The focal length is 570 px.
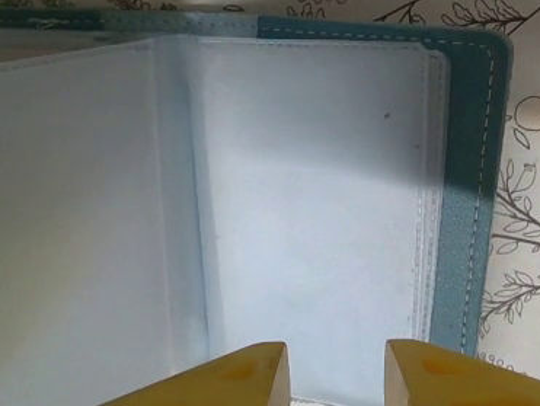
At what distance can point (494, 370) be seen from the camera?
0.253ft

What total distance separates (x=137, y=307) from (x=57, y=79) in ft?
0.181

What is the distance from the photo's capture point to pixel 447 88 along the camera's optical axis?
0.122 m

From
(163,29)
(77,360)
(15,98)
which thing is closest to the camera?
(15,98)

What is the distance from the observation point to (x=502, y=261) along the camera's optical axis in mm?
147

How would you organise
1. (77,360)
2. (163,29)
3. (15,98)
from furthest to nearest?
(163,29) → (77,360) → (15,98)

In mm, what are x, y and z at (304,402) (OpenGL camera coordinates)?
(11, -61, -180)

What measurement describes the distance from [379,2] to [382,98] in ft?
0.077

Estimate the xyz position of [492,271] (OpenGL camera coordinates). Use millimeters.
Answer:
(59, -18, -148)

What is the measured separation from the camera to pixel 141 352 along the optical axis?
0.138m

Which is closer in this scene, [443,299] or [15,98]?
[15,98]

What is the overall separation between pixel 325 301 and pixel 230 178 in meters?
0.041

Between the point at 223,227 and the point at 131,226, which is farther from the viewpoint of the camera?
the point at 223,227

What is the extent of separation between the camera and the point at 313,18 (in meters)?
0.134

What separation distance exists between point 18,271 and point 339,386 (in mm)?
95

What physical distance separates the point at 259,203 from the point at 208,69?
3.5 cm

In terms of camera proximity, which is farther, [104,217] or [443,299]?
[443,299]

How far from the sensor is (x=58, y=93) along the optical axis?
105 millimetres

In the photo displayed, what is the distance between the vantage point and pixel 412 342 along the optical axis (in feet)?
0.289

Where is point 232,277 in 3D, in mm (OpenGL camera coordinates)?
(-10, -19, -155)

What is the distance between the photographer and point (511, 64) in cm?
12.6

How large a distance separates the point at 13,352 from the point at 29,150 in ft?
0.121

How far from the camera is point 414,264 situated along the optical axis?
13.9 cm
